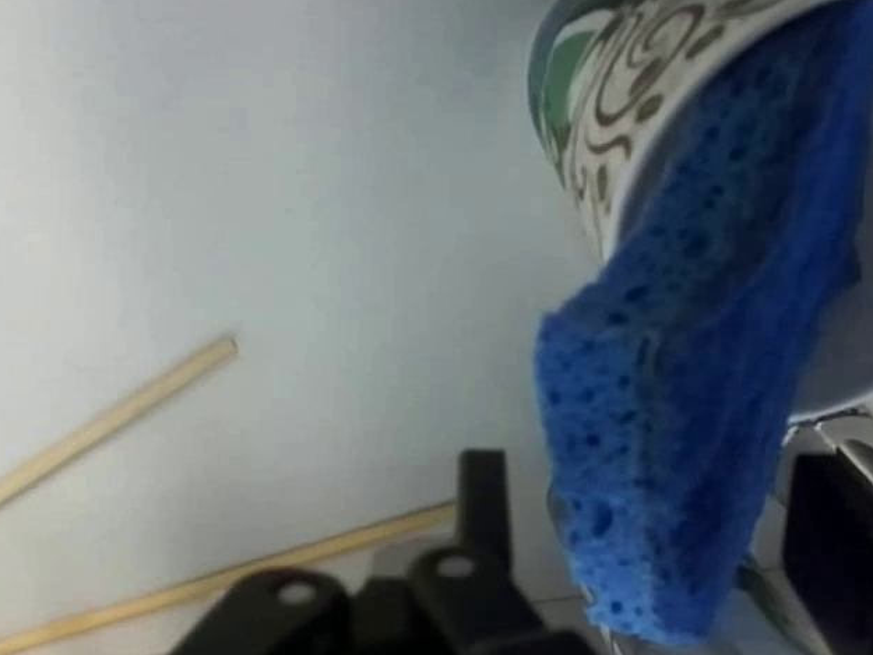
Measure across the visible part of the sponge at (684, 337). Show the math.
Real size ≈ 10.4 cm
Opposite edges: (584, 586), (817, 8)
Apparent size = √((817 − 584)² + (586 − 8)²) = 623 px
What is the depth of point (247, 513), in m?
0.338
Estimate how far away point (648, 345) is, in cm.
13.5
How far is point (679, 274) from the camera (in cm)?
15.3
